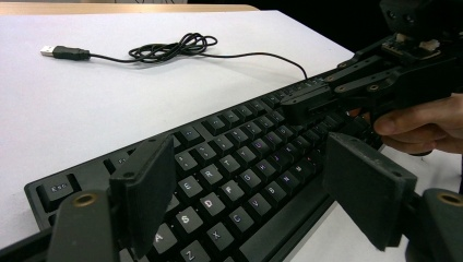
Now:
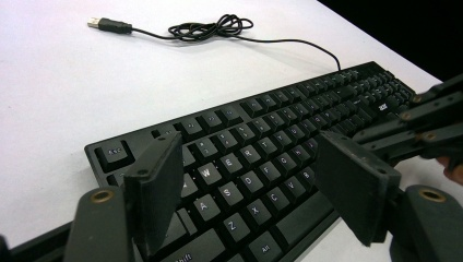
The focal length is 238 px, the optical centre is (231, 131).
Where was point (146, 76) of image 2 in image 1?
[104, 102]
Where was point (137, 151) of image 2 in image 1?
[86, 183]
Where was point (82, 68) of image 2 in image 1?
[32, 99]
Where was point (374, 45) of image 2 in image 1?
[340, 52]
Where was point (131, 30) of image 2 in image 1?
[89, 56]
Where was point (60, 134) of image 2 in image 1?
[1, 174]
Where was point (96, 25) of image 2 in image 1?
[51, 54]
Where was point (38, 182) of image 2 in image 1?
out of view
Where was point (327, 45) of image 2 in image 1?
[292, 56]
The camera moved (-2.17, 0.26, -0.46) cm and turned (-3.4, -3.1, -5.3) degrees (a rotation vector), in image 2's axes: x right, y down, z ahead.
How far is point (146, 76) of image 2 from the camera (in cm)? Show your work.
Same point in image 1: (104, 102)
Lens distortion: small
Corrected for the turn = (104, 102) rotated by (3.4, 3.1, 5.3) degrees = (123, 78)
Shift in x = 123 - 146 = -23 px
Pixels from centre = 123 - 231 = -108 px
Depth = (focal length * move right - pixels from centre * move ahead) / shift = (238 * (-2.17) - (-108) * (-0.46)) / (-23) = (-516.46 - 49.68) / (-23) = -566.14 / (-23) = 24.6 cm
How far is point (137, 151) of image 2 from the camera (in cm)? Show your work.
Same point in image 1: (86, 183)
Lens distortion: small
Corrected for the turn = (86, 183) rotated by (3.4, 3.1, 5.3) degrees = (101, 155)
Shift in x = 101 - 137 = -36 px
Pixels from centre = 101 - 231 = -130 px
Depth = (focal length * move right - pixels from centre * move ahead) / shift = (238 * (-2.17) - (-130) * (-0.46)) / (-36) = (-516.46 - 59.8) / (-36) = -576.26 / (-36) = 16.0 cm
